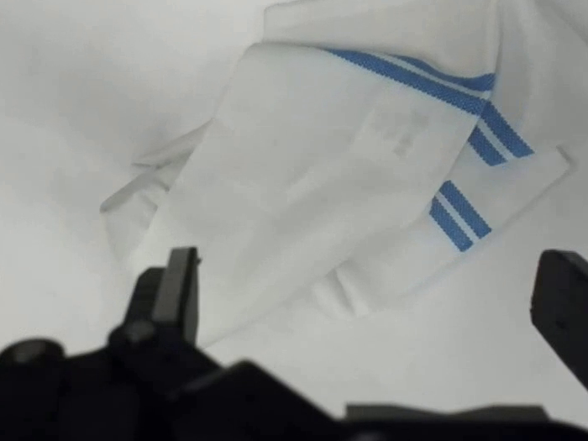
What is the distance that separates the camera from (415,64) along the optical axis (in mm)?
380

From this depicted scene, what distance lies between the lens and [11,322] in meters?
0.506

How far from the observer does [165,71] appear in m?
0.423

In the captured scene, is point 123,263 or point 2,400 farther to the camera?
point 123,263

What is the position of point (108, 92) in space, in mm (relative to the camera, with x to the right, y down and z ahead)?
(-133, -92, 433)

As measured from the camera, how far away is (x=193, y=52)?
1.366ft

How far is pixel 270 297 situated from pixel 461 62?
0.200 metres

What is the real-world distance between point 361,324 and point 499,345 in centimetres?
9.5

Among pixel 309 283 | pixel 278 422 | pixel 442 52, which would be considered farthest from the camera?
pixel 309 283

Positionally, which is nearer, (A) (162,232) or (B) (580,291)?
(B) (580,291)

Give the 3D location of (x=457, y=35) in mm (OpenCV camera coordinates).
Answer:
(98, -112, 379)

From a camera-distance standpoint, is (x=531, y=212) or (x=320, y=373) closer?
(x=531, y=212)

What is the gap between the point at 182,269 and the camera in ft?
0.467

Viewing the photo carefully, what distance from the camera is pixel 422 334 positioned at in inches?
17.81

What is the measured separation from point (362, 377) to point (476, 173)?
177 millimetres

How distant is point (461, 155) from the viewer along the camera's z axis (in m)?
0.390

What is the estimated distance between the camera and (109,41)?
0.420 m

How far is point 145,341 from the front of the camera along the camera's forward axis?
112 mm

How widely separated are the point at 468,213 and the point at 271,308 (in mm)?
150

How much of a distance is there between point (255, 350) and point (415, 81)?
23.4cm

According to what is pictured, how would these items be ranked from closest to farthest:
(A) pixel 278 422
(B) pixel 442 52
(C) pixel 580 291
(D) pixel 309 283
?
(A) pixel 278 422
(C) pixel 580 291
(B) pixel 442 52
(D) pixel 309 283

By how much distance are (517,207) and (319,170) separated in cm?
12.8

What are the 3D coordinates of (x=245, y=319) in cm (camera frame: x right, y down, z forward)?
(-3.6, 7.3, 45.3)
